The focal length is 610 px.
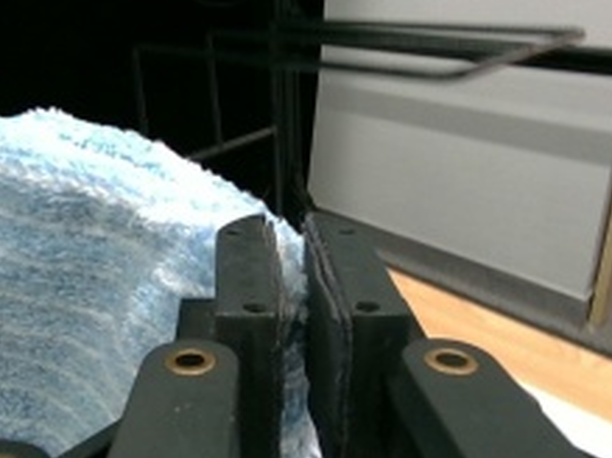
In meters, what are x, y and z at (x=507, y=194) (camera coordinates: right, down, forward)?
(0.484, -0.086, 1.548)

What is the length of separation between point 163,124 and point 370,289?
1499 millimetres

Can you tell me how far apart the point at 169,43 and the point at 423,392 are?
1.50 metres

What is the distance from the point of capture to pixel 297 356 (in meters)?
0.10

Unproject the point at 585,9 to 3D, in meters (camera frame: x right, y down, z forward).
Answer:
(0.553, -0.440, 1.282)

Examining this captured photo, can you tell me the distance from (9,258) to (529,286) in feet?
5.15

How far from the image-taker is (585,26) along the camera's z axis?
1294 millimetres

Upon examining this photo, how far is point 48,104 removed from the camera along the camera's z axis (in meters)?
1.28

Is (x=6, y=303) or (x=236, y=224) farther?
(x=6, y=303)

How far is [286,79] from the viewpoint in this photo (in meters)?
1.50

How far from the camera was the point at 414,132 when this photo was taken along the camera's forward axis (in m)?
1.67

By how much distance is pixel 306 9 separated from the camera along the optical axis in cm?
150.8

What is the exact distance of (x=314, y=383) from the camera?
91 millimetres

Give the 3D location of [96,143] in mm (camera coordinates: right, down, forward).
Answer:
(-56, -23, 156)

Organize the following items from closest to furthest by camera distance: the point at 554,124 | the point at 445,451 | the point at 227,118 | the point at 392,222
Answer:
1. the point at 445,451
2. the point at 554,124
3. the point at 227,118
4. the point at 392,222

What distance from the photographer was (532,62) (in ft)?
3.60

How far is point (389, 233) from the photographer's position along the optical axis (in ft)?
6.01

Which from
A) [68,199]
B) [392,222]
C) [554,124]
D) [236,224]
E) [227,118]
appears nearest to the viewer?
[236,224]

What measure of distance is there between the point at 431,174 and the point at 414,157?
0.214ft

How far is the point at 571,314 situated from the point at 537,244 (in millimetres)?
185

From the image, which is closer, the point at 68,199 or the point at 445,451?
the point at 445,451

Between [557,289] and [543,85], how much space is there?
490mm

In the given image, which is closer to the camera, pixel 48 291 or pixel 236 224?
pixel 236 224
